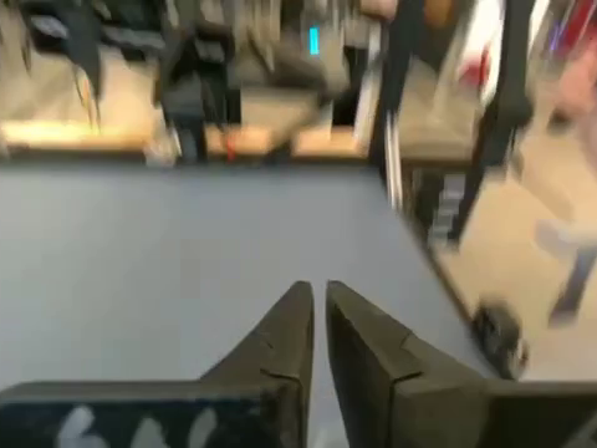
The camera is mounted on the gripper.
> What's the distance from my viewpoint to the point at x=34, y=278, in m? Round it. Just the number.
0.47
> More than 1 metre between the camera and the point at x=44, y=199?
No
> Guess how far the point at x=51, y=342 is from the lens. Answer in m. Round it. Just the number.
0.40
> Check if the point at x=215, y=361 is closer to camera than the point at x=75, y=153.
Yes
